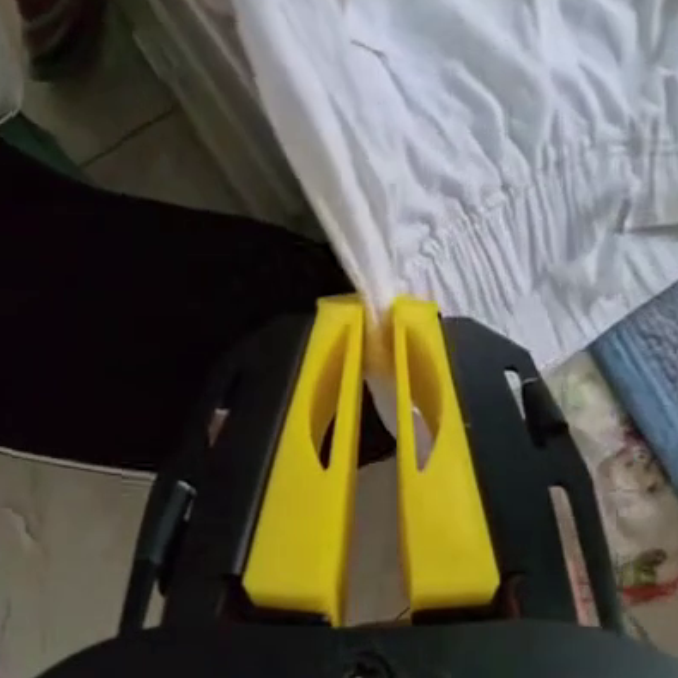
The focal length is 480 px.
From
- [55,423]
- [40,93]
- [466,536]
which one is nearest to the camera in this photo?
[466,536]

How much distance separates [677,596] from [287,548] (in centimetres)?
43.9

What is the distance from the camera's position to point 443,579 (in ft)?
0.203

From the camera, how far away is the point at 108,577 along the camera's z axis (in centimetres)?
69.4

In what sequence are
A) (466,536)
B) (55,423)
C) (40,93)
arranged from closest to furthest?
(466,536) < (55,423) < (40,93)

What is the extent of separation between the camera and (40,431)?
0.286 metres

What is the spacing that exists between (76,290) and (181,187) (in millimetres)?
546

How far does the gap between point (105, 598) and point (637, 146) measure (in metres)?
0.920

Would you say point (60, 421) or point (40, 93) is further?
point (40, 93)

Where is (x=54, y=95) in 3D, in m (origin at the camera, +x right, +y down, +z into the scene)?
(-0.565, -0.452, 0.780)

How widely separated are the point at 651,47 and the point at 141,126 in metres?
0.811

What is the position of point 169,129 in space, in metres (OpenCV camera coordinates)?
(-0.318, -0.373, 0.808)

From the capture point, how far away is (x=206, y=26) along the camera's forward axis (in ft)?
1.018

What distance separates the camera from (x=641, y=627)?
325mm

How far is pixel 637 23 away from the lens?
1.019 ft

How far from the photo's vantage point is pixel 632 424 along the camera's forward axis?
31.4cm

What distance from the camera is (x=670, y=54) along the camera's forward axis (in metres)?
0.308

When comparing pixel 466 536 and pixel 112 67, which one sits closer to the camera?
pixel 466 536

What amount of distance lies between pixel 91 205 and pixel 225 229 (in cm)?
11.7

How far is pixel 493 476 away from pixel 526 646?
0.030m

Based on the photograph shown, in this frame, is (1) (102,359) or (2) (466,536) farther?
(1) (102,359)

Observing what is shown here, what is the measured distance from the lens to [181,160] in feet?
2.645

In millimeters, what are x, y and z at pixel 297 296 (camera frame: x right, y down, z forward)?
(-28, -28, 318)
